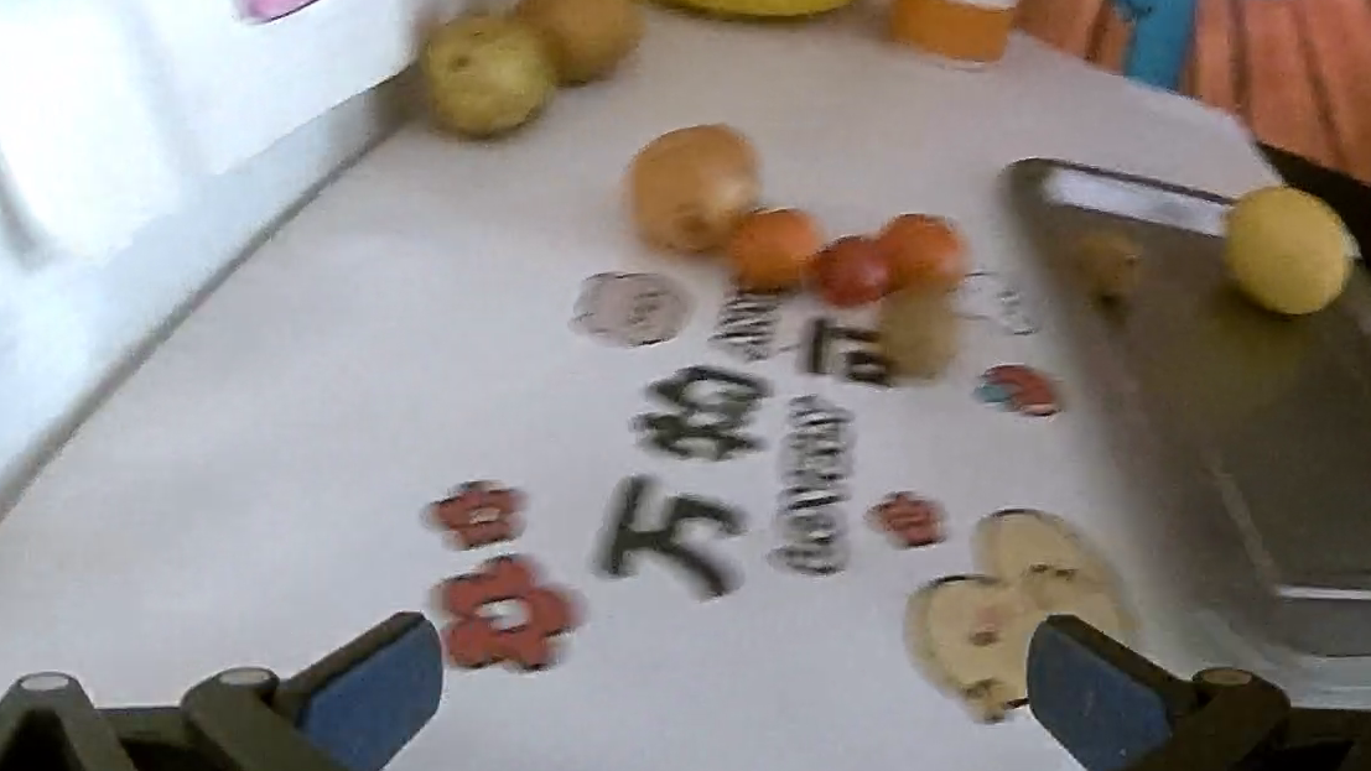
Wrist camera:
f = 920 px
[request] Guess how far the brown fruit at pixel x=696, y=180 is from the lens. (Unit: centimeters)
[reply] 29.5 cm.
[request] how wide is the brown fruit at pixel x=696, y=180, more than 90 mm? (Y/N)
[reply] N.
